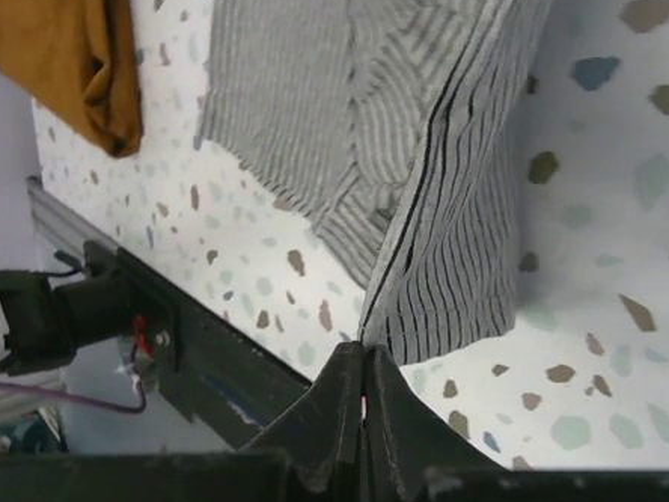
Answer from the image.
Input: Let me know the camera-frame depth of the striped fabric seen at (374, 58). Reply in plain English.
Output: Around 29.7 cm.
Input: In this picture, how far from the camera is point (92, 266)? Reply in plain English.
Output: It's about 63.7 cm away.
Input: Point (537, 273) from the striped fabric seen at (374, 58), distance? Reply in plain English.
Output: About 13.3 cm apart.
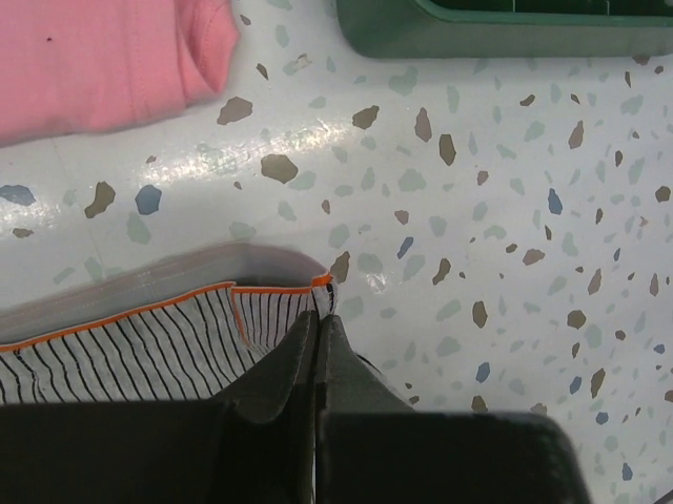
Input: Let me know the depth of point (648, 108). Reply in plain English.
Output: Around 33.1 cm.
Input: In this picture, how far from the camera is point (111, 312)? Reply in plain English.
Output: It's about 21.3 cm away.
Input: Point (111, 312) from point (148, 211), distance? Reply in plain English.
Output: About 5.6 cm apart.
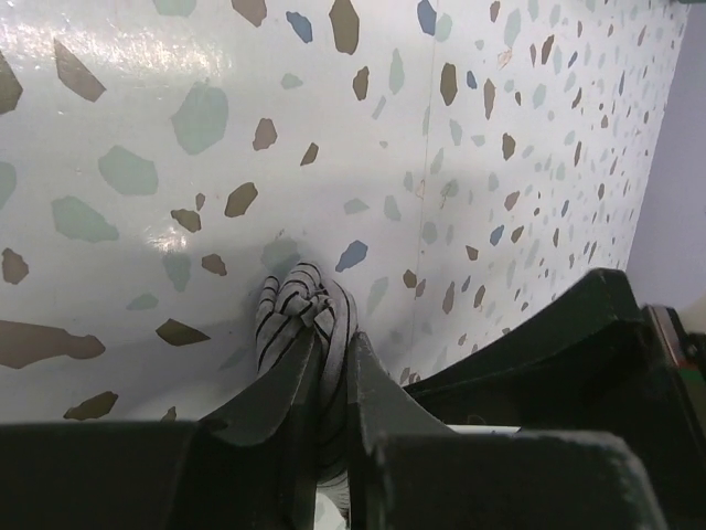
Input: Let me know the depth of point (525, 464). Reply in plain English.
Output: Around 3.2 cm.
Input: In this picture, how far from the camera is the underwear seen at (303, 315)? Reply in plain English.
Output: It's about 14.1 cm away.
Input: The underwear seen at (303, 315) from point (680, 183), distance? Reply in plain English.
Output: About 64.7 cm apart.
